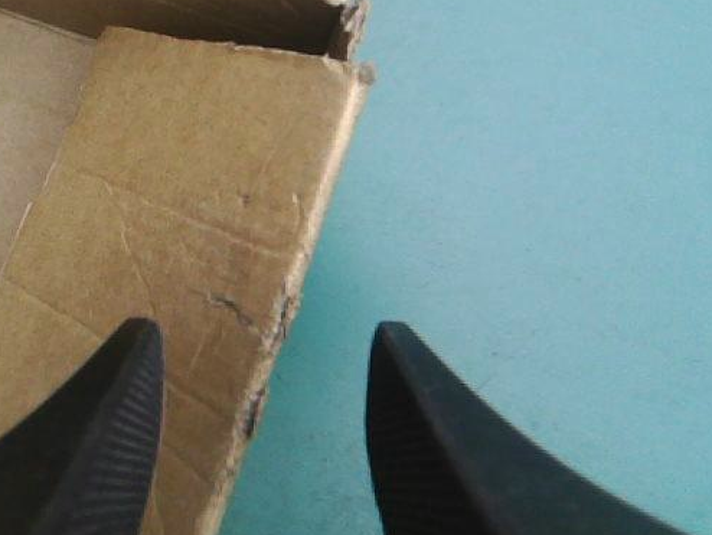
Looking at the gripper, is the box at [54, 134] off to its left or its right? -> Left, judging by the image.
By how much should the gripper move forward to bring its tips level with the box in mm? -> I'd say 138 millimetres.
